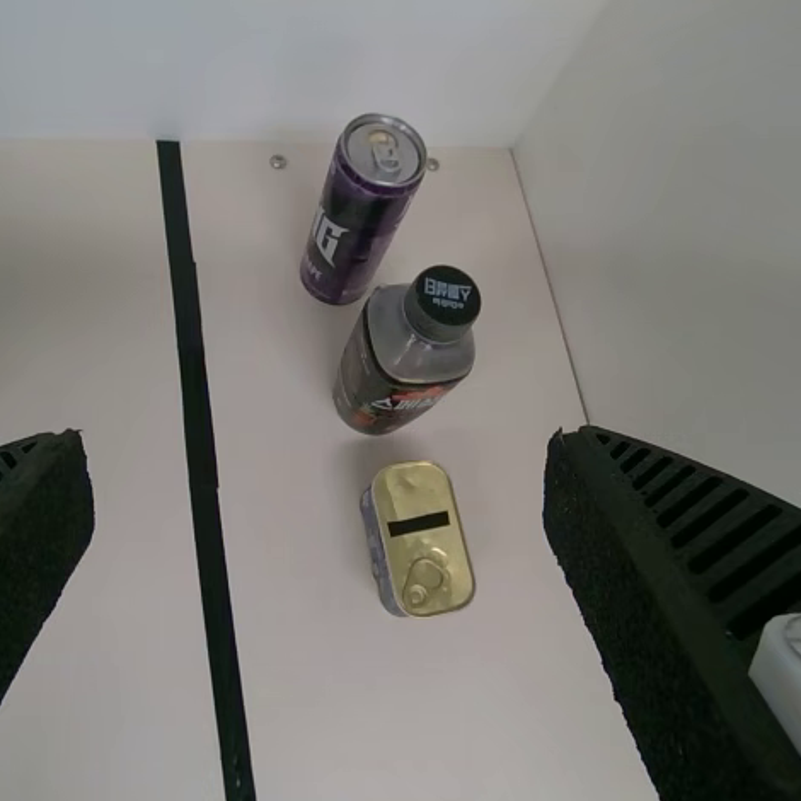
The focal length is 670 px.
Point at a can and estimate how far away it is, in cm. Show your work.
Location: (377, 162)
Edge pixels: (321, 198), (400, 221)
Apparent size = √((400 − 321)² + (221 − 198)²) = 82 px
True size ≈ 5.3 cm
Depth = focal length × true size / apparent size = 670 × 5.3 / 82 = 43.3 cm
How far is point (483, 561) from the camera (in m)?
0.492
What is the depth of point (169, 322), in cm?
49.6
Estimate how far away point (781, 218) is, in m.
0.371
